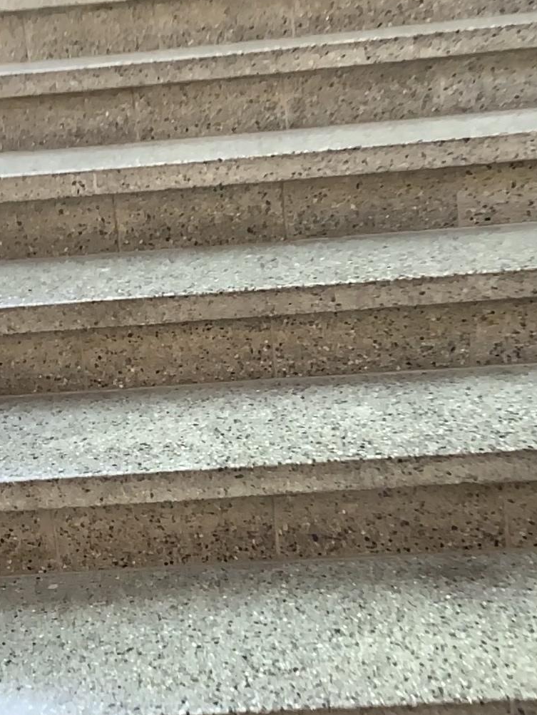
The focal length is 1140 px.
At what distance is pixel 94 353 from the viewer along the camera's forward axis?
5.94 ft

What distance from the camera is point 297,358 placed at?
1.78m

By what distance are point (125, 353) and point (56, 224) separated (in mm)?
376

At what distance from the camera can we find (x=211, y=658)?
4.44 feet

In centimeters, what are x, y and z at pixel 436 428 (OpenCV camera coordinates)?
(22, 9, 153)

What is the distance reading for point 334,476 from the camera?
1.51m

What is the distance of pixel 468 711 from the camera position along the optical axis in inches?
50.3

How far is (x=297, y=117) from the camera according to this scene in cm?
225

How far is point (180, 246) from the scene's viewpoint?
2.03 m

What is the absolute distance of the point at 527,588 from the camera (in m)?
1.43

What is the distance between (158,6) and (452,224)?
38.7 inches

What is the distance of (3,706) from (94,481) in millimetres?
344

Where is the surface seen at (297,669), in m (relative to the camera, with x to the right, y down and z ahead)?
(0.03, 0.36, 1.32)

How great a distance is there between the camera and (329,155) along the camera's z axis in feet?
6.58

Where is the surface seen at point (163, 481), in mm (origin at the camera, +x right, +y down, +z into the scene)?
(-142, 168, 1548)
